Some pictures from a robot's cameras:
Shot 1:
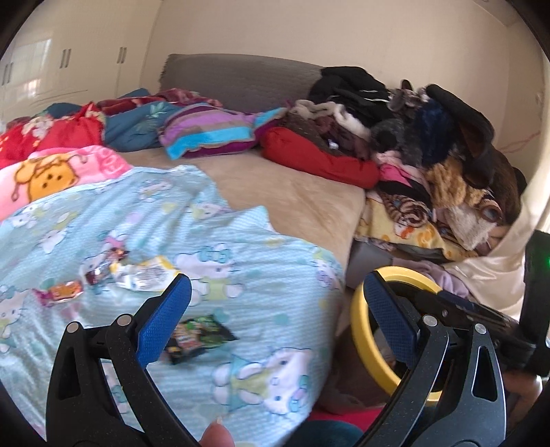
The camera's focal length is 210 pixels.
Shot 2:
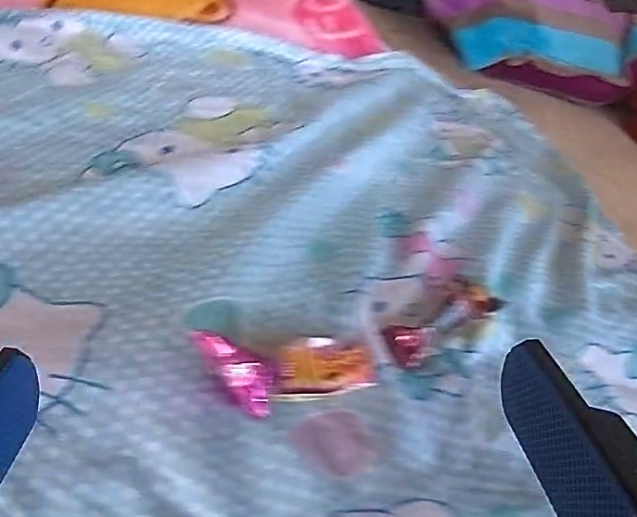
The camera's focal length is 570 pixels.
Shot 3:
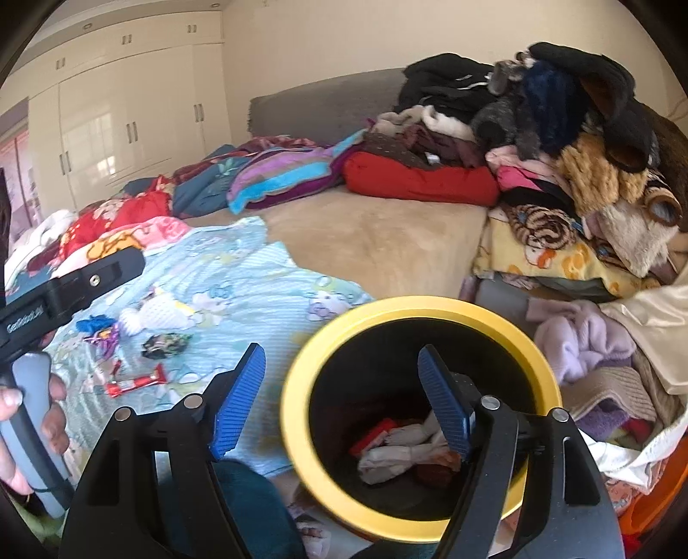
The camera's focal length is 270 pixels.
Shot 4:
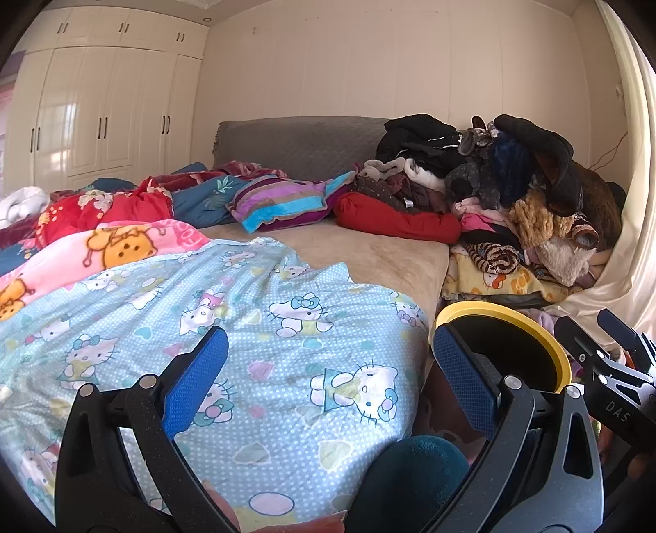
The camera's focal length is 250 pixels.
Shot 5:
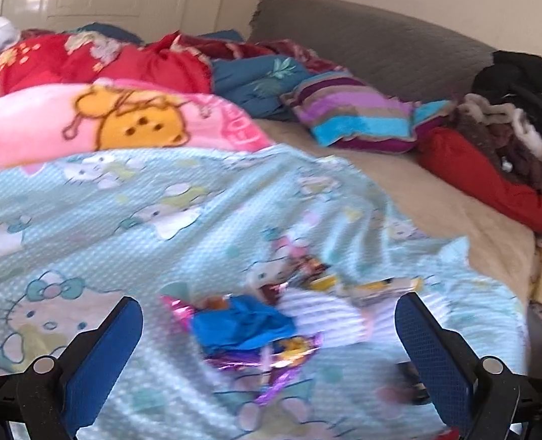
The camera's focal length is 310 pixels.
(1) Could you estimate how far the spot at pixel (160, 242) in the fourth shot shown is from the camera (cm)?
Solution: roughly 53.9 cm
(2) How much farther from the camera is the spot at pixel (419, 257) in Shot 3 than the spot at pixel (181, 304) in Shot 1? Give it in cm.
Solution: 42.3 cm
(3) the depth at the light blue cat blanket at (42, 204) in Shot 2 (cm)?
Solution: roughly 21.8 cm
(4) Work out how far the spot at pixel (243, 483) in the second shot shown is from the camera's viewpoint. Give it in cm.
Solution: roughly 18.2 cm
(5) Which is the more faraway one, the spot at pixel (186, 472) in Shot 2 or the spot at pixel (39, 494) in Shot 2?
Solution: the spot at pixel (186, 472) in Shot 2
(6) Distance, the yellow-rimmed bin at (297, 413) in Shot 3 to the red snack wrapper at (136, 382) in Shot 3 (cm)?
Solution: roughly 20.9 cm
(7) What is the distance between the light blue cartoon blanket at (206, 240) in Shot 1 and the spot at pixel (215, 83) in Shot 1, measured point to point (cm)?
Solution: roughly 164.8 cm
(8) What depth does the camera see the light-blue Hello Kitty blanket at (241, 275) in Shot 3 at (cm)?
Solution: roughly 42.9 cm
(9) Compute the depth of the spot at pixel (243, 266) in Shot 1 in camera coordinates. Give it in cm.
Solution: roughly 30.3 cm
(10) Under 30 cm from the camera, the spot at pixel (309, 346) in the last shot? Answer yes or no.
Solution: yes
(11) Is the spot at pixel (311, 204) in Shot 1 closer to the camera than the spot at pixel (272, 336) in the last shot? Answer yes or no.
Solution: no
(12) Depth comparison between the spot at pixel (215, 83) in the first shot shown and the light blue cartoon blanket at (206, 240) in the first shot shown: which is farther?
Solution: the spot at pixel (215, 83) in the first shot shown
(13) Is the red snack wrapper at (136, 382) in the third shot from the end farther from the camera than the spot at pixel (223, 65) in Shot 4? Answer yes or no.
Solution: no
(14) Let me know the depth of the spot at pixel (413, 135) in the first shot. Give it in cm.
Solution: roughly 70.8 cm
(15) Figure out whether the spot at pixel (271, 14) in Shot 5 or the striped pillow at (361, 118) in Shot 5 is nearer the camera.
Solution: the striped pillow at (361, 118) in Shot 5
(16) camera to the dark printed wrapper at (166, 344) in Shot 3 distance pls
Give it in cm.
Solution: roughly 29.3 cm
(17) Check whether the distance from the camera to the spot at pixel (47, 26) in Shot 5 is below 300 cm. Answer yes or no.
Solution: yes
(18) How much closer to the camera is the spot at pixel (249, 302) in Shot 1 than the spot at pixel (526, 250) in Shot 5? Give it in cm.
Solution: 31.3 cm
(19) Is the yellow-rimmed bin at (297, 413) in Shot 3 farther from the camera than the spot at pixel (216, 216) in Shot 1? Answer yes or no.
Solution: no
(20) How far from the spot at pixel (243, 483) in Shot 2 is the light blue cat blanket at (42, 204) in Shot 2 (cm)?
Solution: roughly 13.8 cm
